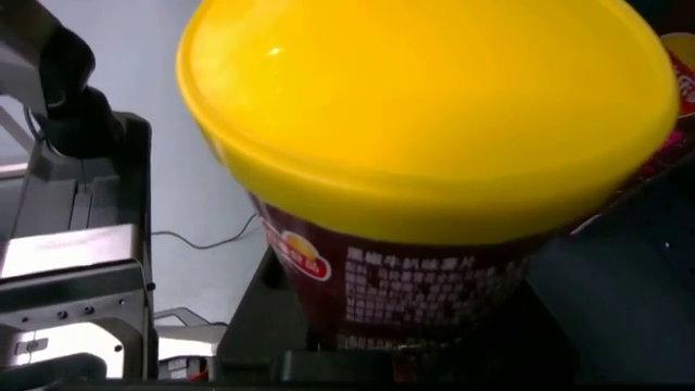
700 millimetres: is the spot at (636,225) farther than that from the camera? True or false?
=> False
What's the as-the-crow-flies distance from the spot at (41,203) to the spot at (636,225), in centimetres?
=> 65.1
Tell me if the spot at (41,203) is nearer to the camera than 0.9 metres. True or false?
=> True
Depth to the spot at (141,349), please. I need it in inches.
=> 15.4
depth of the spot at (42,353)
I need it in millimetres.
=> 373
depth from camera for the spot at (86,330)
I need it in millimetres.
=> 386
